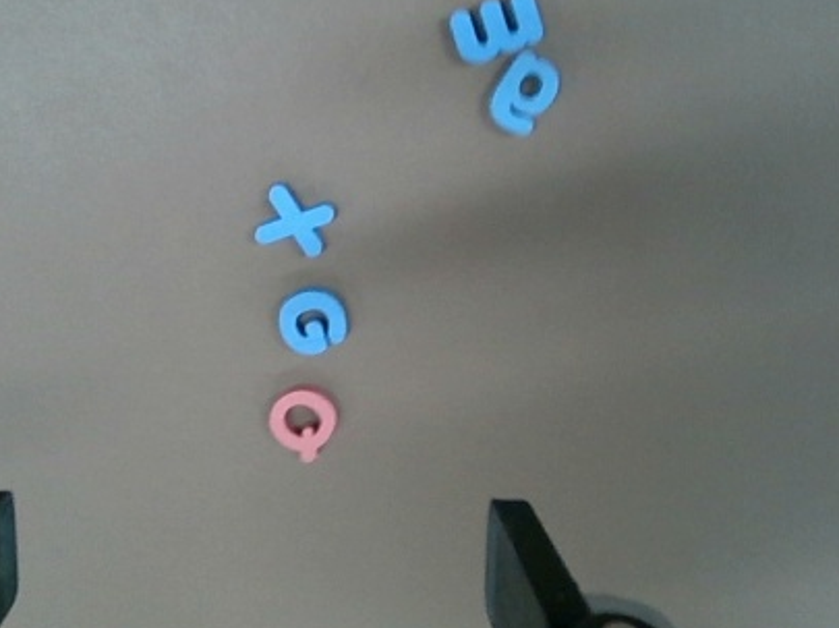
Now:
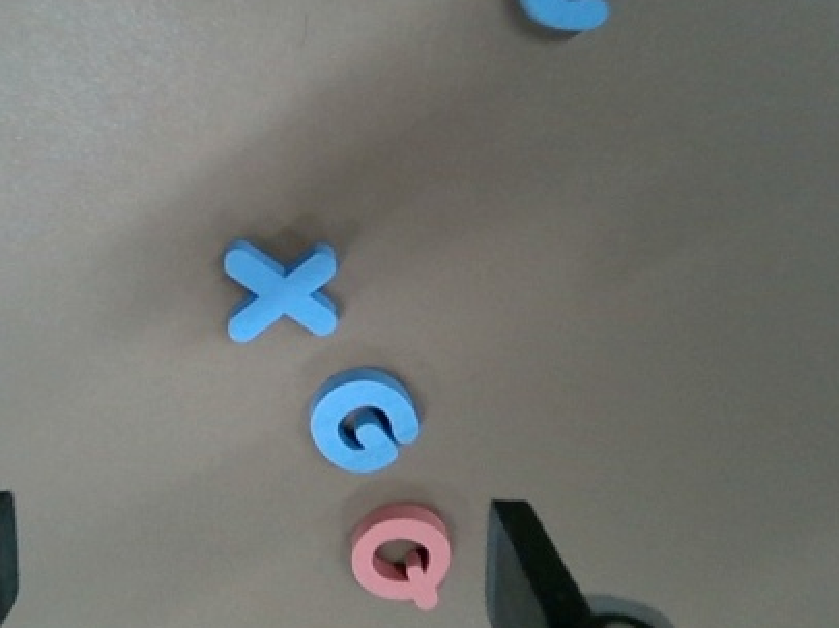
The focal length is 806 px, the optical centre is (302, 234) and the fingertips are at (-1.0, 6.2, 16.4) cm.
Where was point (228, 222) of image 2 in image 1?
[280, 170]
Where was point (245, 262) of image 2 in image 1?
[282, 194]
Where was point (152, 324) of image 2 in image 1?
[210, 214]
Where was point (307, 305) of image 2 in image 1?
[308, 234]
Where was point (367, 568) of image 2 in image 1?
[278, 420]
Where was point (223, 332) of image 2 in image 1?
[251, 233]
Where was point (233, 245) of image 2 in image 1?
[278, 183]
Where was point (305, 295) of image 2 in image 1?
[309, 227]
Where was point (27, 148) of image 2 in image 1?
[181, 82]
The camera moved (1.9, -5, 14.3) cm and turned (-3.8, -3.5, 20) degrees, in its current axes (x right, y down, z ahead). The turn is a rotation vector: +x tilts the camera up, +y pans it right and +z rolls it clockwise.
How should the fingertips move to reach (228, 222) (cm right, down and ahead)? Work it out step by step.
Match in image 1: (280, 170)
Lens distortion: small
With the camera's turn undone = (280, 170) rotated by (3.8, 3.5, -20) degrees = (298, 120)
Parallax in y = 120 - 222 = -102 px
Pixels from centre = 120 - 234 = -114 px
Depth = (focal length * move down - pixels from centre * move ahead) / parallax = (806 * (-5) - (-114) * 14.3) / (-102) = (-4030 - (-1630.2)) / (-102) = -2399.8 / (-102) = 23.5 cm
Right of the camera = (x - centre x) * depth / focal length = (228 - 302) * 23.5 / 806 = -2.2 cm
Down from the camera = (y - centre y) * depth / focal length = (222 - 234) * 23.5 / 806 = -0.3 cm
From the fingertips = (right, down, depth) - fingertips = (-2.2, -0.3, 23.5) - (-1.0, 6.2, 16.4) = (-1.2, -6.5, 7.1) cm
Between the fingers? no
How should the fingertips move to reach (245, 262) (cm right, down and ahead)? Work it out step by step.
Match in image 1: (282, 194)
Lens distortion: small
With the camera's turn undone = (282, 194) rotated by (3.8, 3.5, -20) degrees = (308, 142)
Parallax in y = 142 - 262 = -120 px
Pixels from centre = 142 - 234 = -92 px
Depth = (focal length * move down - pixels from centre * move ahead) / parallax = (806 * (-5) - (-92) * 14.3) / (-120) = (-4030 - (-1315.6)) / (-120) = -2714.4 / (-120) = 22.6 cm
Right of the camera = (x - centre x) * depth / focal length = (245 - 302) * 22.6 / 806 = -1.6 cm
Down from the camera = (y - centre y) * depth / focal length = (262 - 234) * 22.6 / 806 = 0.8 cm
From the fingertips = (right, down, depth) - fingertips = (-1.6, 0.8, 22.6) - (-1.0, 6.2, 16.4) = (-0.6, -5.4, 6.2) cm
Between the fingers? no
